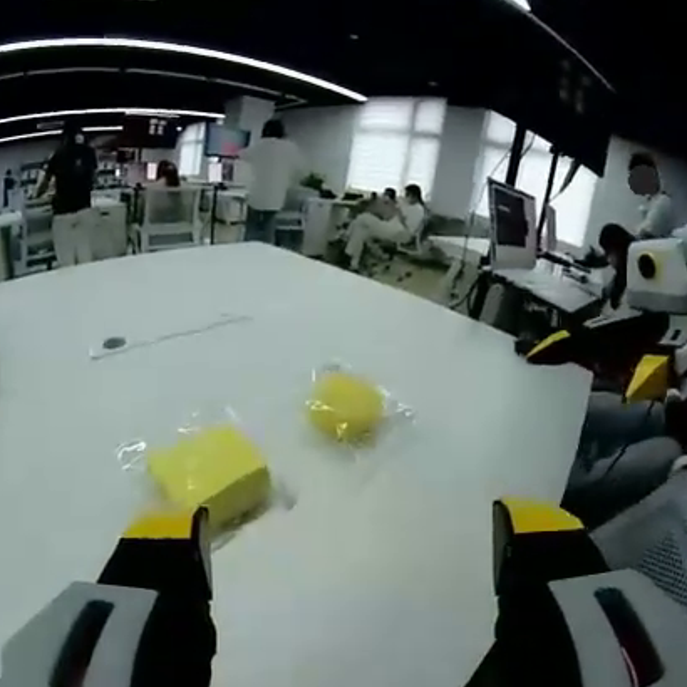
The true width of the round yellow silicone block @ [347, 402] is eight centimetres.
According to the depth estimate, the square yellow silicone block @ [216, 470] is twenty-six centimetres from the camera.
